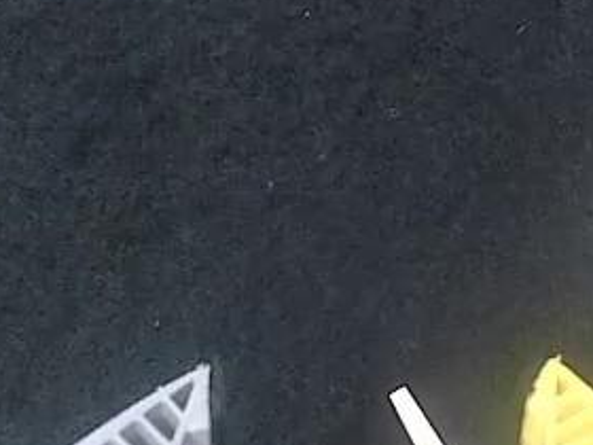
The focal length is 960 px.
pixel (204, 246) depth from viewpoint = 0.201 m
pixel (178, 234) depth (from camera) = 0.201 m
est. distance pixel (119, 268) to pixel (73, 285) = 0.010 m
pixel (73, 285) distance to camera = 0.194 m
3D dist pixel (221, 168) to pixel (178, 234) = 0.017 m
